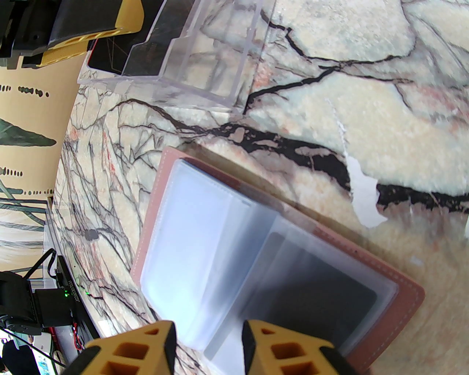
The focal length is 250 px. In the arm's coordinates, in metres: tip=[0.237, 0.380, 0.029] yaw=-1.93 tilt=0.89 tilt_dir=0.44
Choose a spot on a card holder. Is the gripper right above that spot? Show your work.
Card holder: at (366, 256)
Where the gripper would land: (243, 299)
Offset right in the picture: about 0.053 m
Offset up in the picture: about 0.022 m
Picture right, in the arm's axes = (cos(yaw), sin(yaw)) = (cos(-1.93), sin(-1.93)) = (-0.352, -0.936)
Picture up, in the arm's axes = (-sin(yaw), cos(yaw)) = (0.936, -0.352)
Move = offset right * picture right + offset up * picture up = 0.053 * (-0.352, -0.936) + 0.022 * (0.936, -0.352) = (0.002, -0.057) m
Target = tip + move = (0.237, 0.380) + (0.002, -0.057) = (0.239, 0.323) m
Length of the move = sqrt(0.002^2 + (-0.057)^2) = 0.057 m
Lined up (within 0.02 m)? 0.057 >= 0.02, so no
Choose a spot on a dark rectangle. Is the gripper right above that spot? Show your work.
Dark rectangle: at (318, 300)
Where the gripper would land: (243, 299)
Offset right in the picture: about 0.036 m
Offset up in the picture: about 0.005 m
Picture right, in the arm's axes = (cos(yaw), sin(yaw)) = (cos(-1.93), sin(-1.93)) = (-0.352, -0.936)
Picture up, in the arm's axes = (-sin(yaw), cos(yaw)) = (0.936, -0.352)
Move = offset right * picture right + offset up * picture up = 0.036 * (-0.352, -0.936) + 0.005 * (0.936, -0.352) = (-0.008, -0.035) m
Target = tip + move = (0.237, 0.380) + (-0.008, -0.035) = (0.229, 0.345) m
Length of the move = sqrt((-0.008)^2 + (-0.035)^2) = 0.036 m
Lined up (within 0.02 m)? 0.036 >= 0.02, so no
